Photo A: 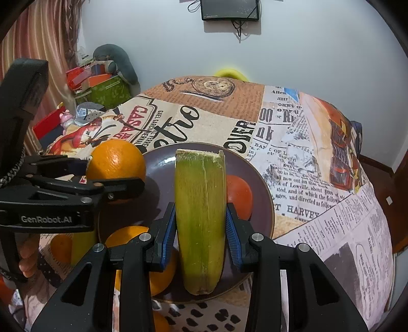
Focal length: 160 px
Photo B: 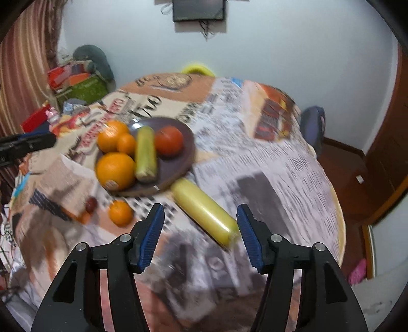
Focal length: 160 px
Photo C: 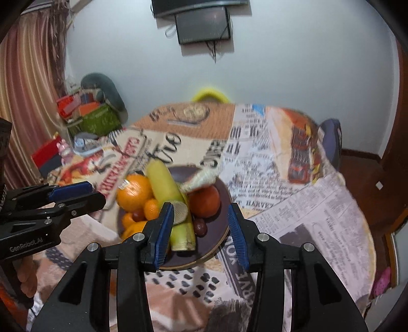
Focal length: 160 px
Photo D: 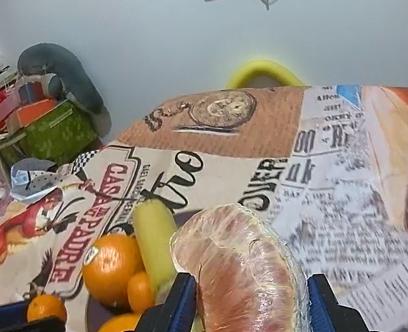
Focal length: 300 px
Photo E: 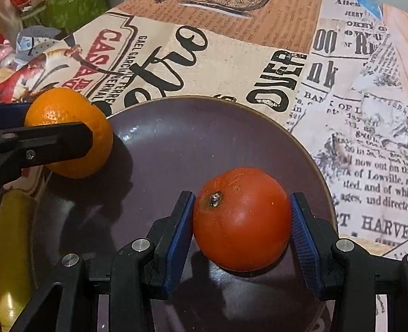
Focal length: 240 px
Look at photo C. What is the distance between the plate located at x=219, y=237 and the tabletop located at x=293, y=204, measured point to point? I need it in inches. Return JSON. {"value_in": 5.5}
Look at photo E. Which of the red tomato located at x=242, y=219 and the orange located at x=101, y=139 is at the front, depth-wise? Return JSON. {"value": "red tomato"}
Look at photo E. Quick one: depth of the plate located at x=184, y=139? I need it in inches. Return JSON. {"value_in": 6.7}
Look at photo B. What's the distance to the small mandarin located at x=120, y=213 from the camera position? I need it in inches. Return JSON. {"value_in": 7.0}
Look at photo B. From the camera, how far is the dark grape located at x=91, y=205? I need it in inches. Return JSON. {"value_in": 7.6}
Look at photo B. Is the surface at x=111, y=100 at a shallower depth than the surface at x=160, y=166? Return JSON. {"value": false}
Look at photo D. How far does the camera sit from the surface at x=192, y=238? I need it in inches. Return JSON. {"value_in": 5.4}
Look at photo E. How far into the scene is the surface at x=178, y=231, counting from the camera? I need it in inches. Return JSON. {"value_in": 3.6}
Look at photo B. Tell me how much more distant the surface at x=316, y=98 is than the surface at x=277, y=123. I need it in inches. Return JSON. {"value_in": 25.0}
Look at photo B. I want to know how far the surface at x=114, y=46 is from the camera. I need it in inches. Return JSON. {"value_in": 39.5}
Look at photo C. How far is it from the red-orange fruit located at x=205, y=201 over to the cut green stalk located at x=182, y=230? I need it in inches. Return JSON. {"value_in": 1.9}
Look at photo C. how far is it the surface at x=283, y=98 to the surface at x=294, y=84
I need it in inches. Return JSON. {"value_in": 6.2}
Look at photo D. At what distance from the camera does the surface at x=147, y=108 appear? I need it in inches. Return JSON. {"value_in": 61.0}
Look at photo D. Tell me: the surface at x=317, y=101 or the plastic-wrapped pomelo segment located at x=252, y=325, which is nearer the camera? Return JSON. {"value": "plastic-wrapped pomelo segment located at x=252, y=325"}
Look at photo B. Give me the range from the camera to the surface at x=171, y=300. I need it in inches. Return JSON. {"value_in": 5.3}
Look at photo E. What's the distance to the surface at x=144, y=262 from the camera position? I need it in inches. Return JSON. {"value_in": 2.9}
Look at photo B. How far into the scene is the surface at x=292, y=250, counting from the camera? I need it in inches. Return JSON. {"value_in": 2.4}
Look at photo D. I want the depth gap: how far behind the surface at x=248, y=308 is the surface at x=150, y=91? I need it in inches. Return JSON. {"value_in": 54.8}
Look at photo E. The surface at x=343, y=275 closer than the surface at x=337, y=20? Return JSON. {"value": true}
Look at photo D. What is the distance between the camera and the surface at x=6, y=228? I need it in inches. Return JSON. {"value_in": 15.7}
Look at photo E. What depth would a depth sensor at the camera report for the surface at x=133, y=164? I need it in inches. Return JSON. {"value_in": 6.6}
